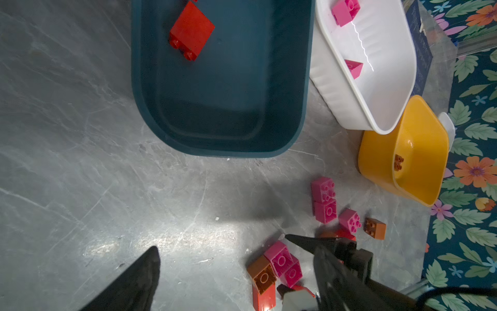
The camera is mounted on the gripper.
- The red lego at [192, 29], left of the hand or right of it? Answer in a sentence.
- In this image, the red lego at [192, 29] sits on the gripper's left.
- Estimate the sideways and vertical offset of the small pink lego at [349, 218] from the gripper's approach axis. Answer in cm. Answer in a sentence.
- To center the small pink lego at [349, 218] on the tool axis, the gripper moves 20.5 cm to the right and 15.8 cm down.
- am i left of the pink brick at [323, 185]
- yep
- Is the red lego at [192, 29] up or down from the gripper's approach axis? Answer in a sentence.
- For pointing at the red lego at [192, 29], the required vertical shift in the gripper's own frame is up.
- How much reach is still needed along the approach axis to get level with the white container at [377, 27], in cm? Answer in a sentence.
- The white container at [377, 27] lies ahead of the gripper tips, along the gripper axis, by 29.3 cm.
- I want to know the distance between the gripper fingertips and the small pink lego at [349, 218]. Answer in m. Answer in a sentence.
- From the fingertips, the distance to the small pink lego at [349, 218] comes to 0.316 m.
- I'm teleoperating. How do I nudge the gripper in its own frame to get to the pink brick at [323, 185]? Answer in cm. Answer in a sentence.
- Using the gripper's own axes, the move from the fingertips to the pink brick at [323, 185] is 13.6 cm to the right, 8.1 cm down and 17.3 cm forward.
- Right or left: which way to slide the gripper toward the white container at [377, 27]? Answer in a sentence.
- To reach the white container at [377, 27], the hand has to go right.
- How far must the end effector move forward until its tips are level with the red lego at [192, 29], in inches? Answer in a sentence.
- The forward offset of the red lego at [192, 29] from the gripper's fingertips along the gripper's axis is 5.9 in.
